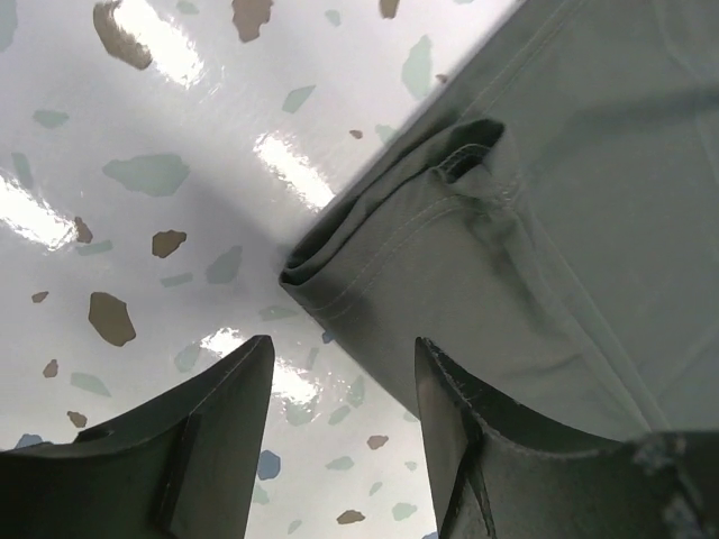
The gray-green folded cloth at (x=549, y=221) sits 21.3 cm from the camera.
